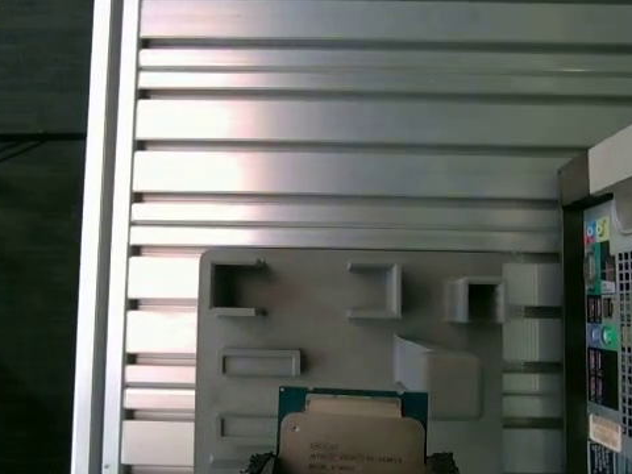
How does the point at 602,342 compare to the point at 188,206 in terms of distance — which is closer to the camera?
the point at 602,342

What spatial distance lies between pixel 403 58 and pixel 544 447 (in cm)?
30.3

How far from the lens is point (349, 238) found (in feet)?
1.261

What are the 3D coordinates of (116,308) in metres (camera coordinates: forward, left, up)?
(0.381, 0.147, -0.053)

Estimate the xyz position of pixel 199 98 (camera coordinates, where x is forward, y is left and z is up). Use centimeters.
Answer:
(40.4, 8.8, 10.5)

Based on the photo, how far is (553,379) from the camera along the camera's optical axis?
36.8 centimetres

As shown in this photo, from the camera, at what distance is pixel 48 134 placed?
1.140 m

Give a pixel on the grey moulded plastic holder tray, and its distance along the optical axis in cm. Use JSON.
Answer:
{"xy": [335, 323], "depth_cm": 37.0}

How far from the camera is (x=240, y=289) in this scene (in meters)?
0.375

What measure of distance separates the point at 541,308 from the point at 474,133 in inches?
5.43

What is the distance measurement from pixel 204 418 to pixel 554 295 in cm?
26.7

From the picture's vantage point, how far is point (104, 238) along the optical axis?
0.391 m

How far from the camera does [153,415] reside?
372 millimetres

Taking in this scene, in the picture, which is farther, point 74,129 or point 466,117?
point 74,129

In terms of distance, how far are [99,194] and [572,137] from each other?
354mm

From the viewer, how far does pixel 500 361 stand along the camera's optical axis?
366 millimetres

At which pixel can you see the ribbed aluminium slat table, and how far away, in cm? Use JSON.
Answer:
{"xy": [361, 120], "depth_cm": 39.6}

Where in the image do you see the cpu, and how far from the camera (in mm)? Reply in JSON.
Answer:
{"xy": [353, 453], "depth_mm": 148}

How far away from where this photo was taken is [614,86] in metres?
0.395

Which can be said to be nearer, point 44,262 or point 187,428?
point 187,428
